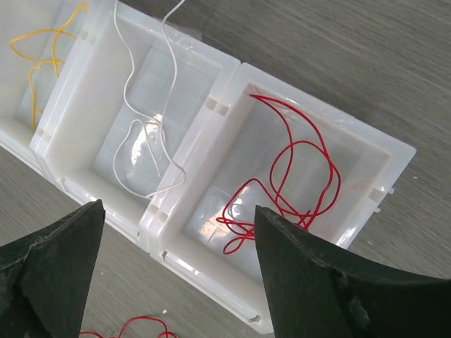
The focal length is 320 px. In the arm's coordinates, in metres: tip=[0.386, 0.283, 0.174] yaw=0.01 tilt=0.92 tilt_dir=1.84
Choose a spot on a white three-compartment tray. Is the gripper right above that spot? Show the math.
White three-compartment tray: pixel (225, 132)
Where the gripper would land: (232, 193)
Offset right in the picture ≈ 0.005 m (measured parallel to the ground, though from here the point appears left of the landing spot)
Offset up in the picture ≈ 0.049 m
Picture right, in the arm's axes = (cos(yaw), sin(yaw)) = (cos(0.01), sin(0.01)) = (1.000, 0.010)
Picture up, in the arm's axes = (-sin(yaw), cos(yaw)) = (-0.010, 1.000)
Move = offset right × picture right + offset up × picture up = 0.005 × (1.000, 0.010) + 0.049 × (-0.010, 1.000) = (0.005, 0.049) m
Goal = tip + move = (0.386, 0.283) + (0.005, 0.049) = (0.391, 0.332) m
Length of the move = √(0.005² + 0.049²) = 0.049 m
Lined up (within 0.02 m)? 0.049 ≥ 0.02, so no
